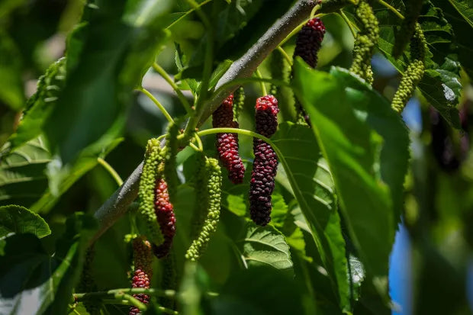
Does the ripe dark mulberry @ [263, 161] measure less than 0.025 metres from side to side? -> Yes.
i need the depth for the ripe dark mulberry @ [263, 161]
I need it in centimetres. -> 66 centimetres from the camera.
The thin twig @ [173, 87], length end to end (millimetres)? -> close to 37 millimetres
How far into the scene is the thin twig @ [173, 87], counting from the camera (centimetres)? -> 68 centimetres or so.
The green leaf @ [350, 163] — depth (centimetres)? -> Depth: 56 centimetres.
